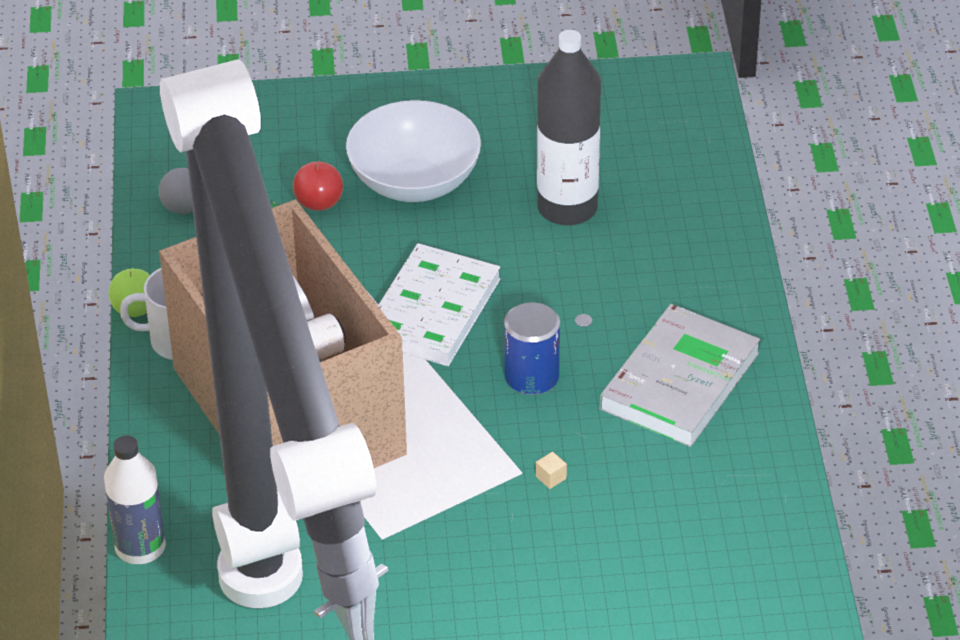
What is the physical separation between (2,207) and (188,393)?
62.2 centimetres

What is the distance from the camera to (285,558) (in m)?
3.550

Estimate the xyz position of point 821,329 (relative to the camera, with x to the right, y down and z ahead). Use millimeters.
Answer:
(626, 17, 5157)

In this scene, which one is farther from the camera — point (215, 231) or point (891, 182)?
point (891, 182)

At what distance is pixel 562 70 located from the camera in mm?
3861

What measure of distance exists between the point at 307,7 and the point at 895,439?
164.9 centimetres

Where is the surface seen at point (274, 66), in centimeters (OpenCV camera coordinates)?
(-41.7, -51.5, 571.2)

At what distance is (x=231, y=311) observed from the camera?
3.207 metres

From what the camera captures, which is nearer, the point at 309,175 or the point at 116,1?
the point at 309,175

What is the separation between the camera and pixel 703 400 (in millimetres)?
3746

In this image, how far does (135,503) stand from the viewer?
11.519 feet

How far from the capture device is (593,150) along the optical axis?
395.6cm

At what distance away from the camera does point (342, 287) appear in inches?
144.46

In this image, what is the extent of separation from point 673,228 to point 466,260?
1.019 ft

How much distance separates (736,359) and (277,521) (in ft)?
2.323

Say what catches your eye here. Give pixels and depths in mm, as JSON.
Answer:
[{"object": "ball", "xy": [176, 191], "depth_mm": 4014}, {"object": "bowl", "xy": [413, 150], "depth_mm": 4144}]

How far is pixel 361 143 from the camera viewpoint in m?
4.108
